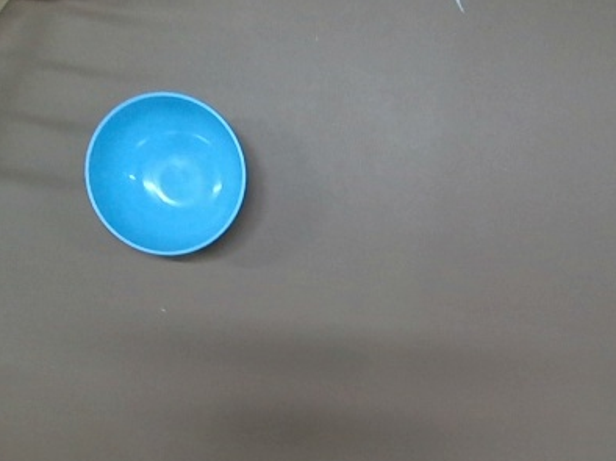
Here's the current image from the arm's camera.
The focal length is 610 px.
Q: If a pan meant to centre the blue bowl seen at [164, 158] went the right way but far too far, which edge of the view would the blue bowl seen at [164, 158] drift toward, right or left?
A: right
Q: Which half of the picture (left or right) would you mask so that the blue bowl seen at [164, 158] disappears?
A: left
